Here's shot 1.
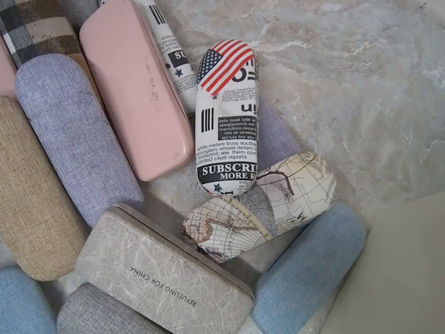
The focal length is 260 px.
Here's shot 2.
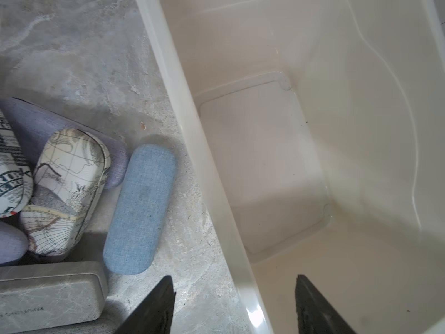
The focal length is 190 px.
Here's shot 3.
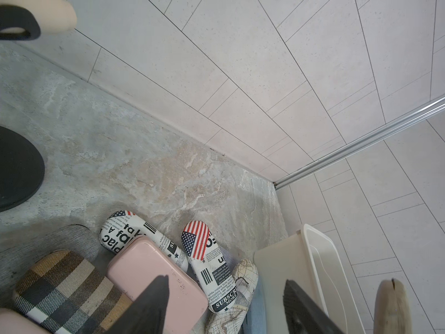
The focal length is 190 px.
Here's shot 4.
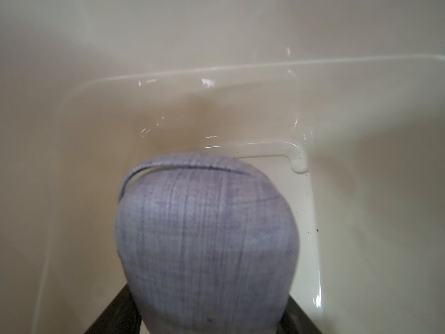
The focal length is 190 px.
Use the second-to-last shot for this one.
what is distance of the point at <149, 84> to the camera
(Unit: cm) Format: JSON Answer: {"estimate_cm": 44.2}
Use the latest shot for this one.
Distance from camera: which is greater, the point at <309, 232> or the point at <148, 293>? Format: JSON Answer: {"estimate": "point at <309, 232>"}
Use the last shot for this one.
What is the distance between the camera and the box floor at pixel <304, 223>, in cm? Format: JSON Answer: {"estimate_cm": 22.7}
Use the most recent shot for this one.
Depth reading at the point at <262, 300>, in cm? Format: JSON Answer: {"estimate_cm": 6.5}
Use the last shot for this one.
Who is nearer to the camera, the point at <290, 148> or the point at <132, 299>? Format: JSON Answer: {"estimate": "point at <132, 299>"}
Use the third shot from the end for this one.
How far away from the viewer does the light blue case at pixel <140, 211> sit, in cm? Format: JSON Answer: {"estimate_cm": 23.8}
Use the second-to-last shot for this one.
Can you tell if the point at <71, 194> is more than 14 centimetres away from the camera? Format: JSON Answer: {"estimate": true}
